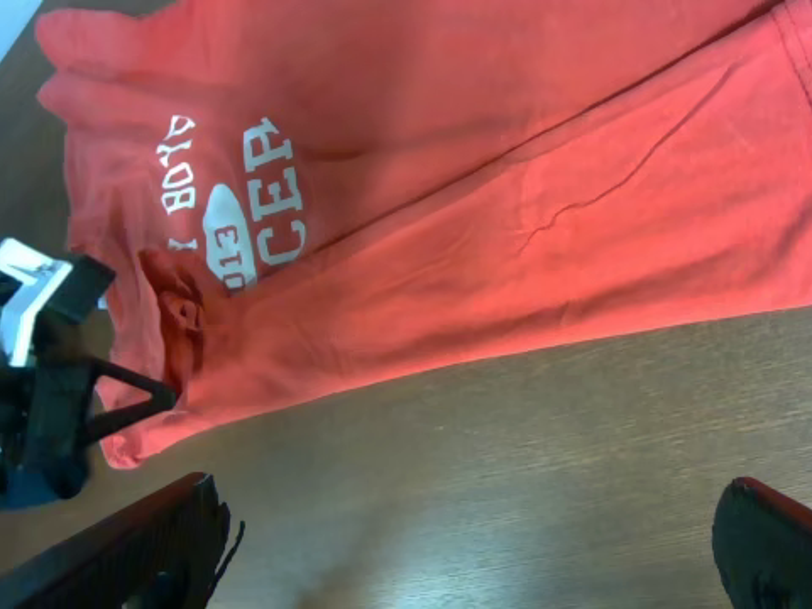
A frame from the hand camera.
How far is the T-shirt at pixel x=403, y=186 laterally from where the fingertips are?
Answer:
46 mm to the left
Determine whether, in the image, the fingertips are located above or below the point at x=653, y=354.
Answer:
below
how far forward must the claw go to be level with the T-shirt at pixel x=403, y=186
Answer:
299 mm
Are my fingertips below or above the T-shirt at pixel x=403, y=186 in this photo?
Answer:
below
